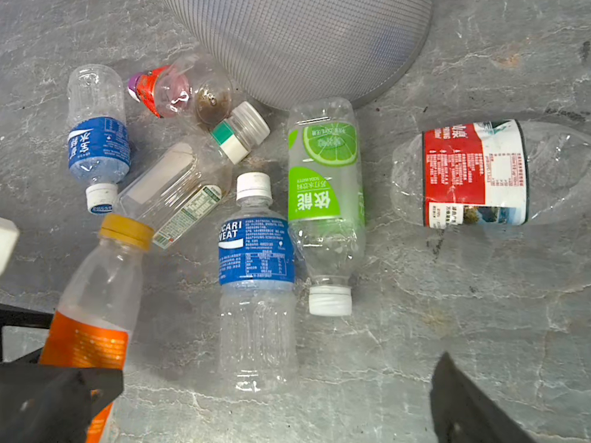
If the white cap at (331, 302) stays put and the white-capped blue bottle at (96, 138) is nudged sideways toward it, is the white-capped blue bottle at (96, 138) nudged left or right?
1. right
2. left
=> 1
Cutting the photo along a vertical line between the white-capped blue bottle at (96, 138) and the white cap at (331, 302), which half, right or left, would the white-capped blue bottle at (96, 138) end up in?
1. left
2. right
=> 1
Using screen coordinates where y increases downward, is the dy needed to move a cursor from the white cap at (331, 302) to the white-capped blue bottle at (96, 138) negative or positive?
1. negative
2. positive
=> 1
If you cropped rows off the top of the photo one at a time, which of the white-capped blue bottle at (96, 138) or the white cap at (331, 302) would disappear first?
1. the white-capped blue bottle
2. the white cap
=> 1
